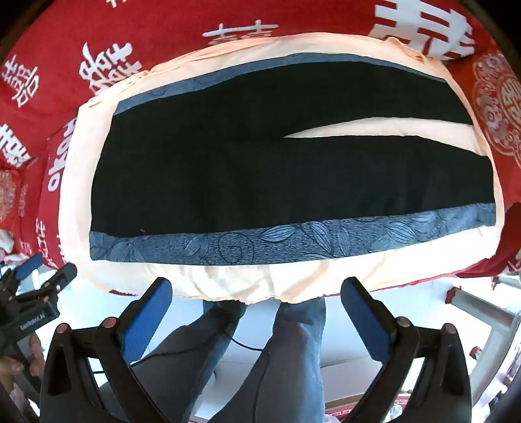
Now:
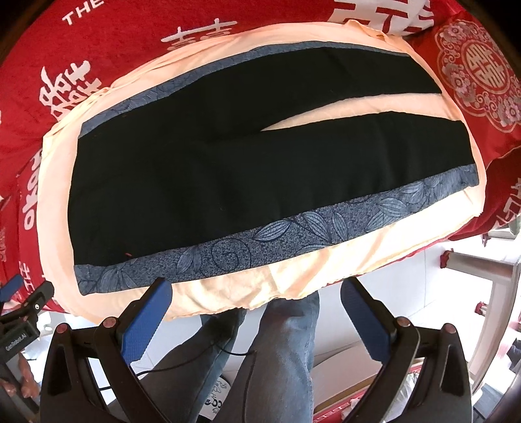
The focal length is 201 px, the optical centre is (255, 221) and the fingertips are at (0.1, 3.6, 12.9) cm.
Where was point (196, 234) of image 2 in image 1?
[208, 224]
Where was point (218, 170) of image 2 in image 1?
[239, 167]
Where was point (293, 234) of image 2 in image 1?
[297, 240]
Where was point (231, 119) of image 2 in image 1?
[259, 121]
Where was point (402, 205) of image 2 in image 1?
[411, 232]
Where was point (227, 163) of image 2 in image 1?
[248, 163]
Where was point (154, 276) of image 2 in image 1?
[162, 255]
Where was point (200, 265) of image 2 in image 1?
[206, 253]
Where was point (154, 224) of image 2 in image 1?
[172, 207]
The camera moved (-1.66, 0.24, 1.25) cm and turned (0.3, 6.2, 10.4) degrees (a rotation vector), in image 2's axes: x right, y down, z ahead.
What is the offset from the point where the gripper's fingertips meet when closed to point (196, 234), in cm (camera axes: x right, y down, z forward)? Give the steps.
Match in image 1: (208, 224)
Lens distortion: small
Corrected for the turn = (208, 224) rotated by (-0.3, -6.2, -10.4) degrees = (186, 236)
Parallax in x = 186 - 196 = -10 px
Pixels from centre = 186 - 255 = -69 px
Depth = (focal length * move right - pixels from centre * move ahead) / parallax = (201 * (-1.66) - (-69) * 1.25) / (-10) = (-333.66 - (-86.25)) / (-10) = -247.41 / (-10) = 24.7 cm
Right of the camera ~ -7.5 cm
Down from the camera ~ 1.7 cm
From the fingertips = (right, down, depth) - fingertips = (-7.5, 1.7, 24.7) - (0.1, 3.6, 12.9) = (-7.6, -1.9, 11.8) cm
Would closing now pinch that exact spot? no
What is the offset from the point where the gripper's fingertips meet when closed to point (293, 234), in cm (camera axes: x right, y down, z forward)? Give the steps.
Match in image 1: (297, 240)
Lens distortion: small
Corrected for the turn = (297, 240) rotated by (-0.3, -6.2, -10.4) degrees = (278, 235)
Parallax in x = 278 - 293 = -15 px
Pixels from centre = 278 - 255 = 23 px
Depth = (focal length * move right - pixels from centre * move ahead) / parallax = (201 * (-1.66) - 23 * 1.25) / (-15) = (-333.66 - 28.75) / (-15) = -362.41 / (-15) = 24.2 cm
Right of the camera = (x - centre x) * depth / focal length = (293 - 255) * 24.2 / 201 = 4.6 cm
Down from the camera = (y - centre y) * depth / focal length = (234 - 221) * 24.2 / 201 = 1.6 cm
From the fingertips = (right, down, depth) - fingertips = (4.6, 1.6, 24.2) - (0.1, 3.6, 12.9) = (4.5, -2.0, 11.3) cm
Would closing now pinch that exact spot? no
